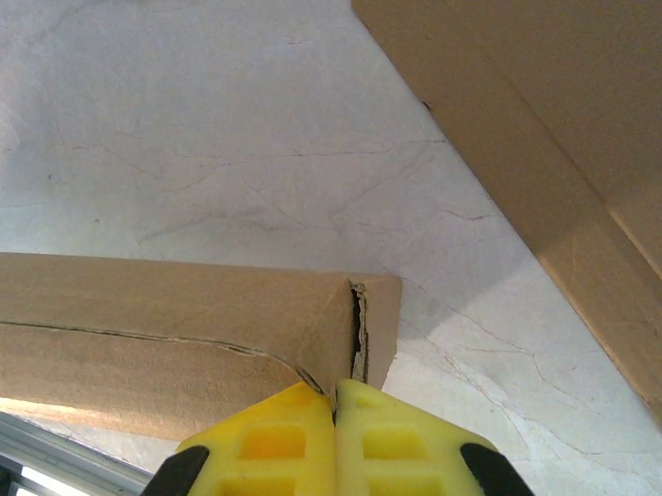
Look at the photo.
In this image, the depth of the point at (545, 283) is roughly 24.4 cm.
Seen from the camera, the point at (497, 30) lies at a depth of 25.2 cm.
The estimated depth of the point at (140, 19) from the camera is 31.7 cm.
In this image, the depth of the point at (410, 334) is roughly 26.2 cm.
The camera is separated from the point at (149, 423) by 11.2 cm.
